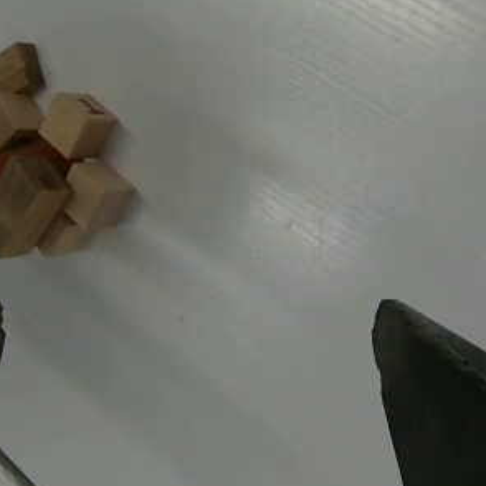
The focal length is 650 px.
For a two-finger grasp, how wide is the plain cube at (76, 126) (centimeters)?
Maybe 3.8 cm.

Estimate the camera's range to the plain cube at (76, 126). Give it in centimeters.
38.6 cm or so.

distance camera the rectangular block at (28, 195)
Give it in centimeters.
That's 37.1 cm.

